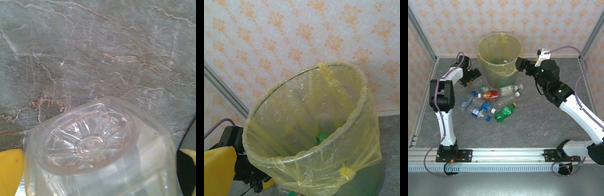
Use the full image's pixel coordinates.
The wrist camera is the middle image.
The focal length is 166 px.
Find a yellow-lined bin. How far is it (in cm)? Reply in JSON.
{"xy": [288, 119], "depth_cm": 44.3}
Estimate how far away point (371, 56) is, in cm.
49.3
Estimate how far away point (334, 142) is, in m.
0.222
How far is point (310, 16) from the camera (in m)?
0.465
